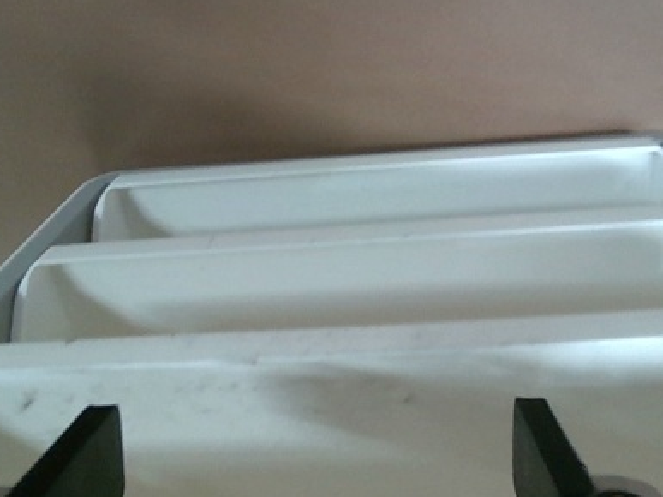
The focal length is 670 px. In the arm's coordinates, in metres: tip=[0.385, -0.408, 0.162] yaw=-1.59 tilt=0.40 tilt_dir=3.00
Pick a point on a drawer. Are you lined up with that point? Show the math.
Drawer: pixel (377, 407)
Where the gripper would land: (325, 382)
Error right in the image ≈ 0.013 m
Error up in the image ≈ -0.007 m
Image right, in the arm's axes = (cos(yaw), sin(yaw)) = (cos(-1.59), sin(-1.59)) = (-0.019, -1.000)
Image up, in the arm's axes = (-sin(yaw), cos(yaw)) = (1.000, -0.019)
Move = error right * image right + error up * image up = 0.013 * (-0.019, -1.000) + (-0.007) * (1.000, -0.019) = (-0.007, -0.013) m
Target = tip + move = (0.385, -0.408) + (-0.007, -0.013) = (0.378, -0.421) m
Length of the move = sqrt((-0.007)^2 + (-0.013)^2) = 0.015 m
Lined up (within 0.02 m)? 0.015 < 0.02, so yes
